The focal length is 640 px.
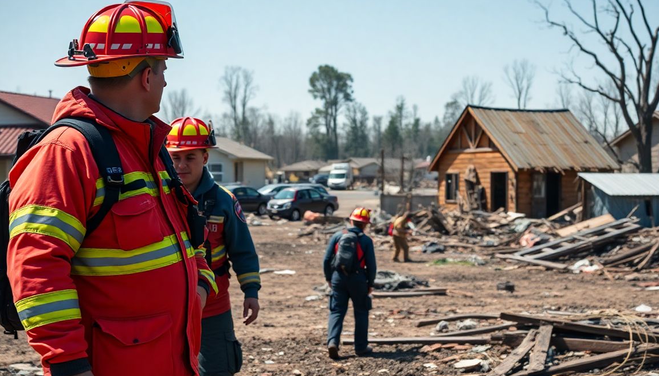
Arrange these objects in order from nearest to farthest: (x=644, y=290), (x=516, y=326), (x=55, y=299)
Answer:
(x=55, y=299)
(x=516, y=326)
(x=644, y=290)

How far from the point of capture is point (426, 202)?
30.6m

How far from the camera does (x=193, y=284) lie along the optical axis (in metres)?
2.57

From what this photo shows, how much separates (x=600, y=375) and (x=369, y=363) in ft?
7.94

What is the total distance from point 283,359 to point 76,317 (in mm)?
5405

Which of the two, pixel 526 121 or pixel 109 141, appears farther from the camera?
pixel 526 121

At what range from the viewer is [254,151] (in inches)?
1973

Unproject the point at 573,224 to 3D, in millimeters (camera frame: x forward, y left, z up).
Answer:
(20238, -7877, -1164)

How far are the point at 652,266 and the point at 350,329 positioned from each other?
9186mm

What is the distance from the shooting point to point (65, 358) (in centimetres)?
203

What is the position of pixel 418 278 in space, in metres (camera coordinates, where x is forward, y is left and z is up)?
(13.40, -1.89, -1.94)

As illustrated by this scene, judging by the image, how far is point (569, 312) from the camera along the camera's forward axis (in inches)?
362

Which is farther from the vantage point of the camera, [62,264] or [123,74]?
[123,74]

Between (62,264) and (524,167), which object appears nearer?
(62,264)

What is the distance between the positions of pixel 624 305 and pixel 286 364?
6.04 m

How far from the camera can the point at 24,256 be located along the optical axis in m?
2.04

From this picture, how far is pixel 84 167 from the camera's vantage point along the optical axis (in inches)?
86.9

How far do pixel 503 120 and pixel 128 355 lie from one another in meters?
28.3

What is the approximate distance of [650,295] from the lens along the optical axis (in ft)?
36.4

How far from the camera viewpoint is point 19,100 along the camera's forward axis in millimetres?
32535

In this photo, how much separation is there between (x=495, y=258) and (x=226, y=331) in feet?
46.4

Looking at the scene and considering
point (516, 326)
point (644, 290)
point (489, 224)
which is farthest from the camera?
point (489, 224)

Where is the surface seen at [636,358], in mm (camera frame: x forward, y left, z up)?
(6288, -3093, -1721)
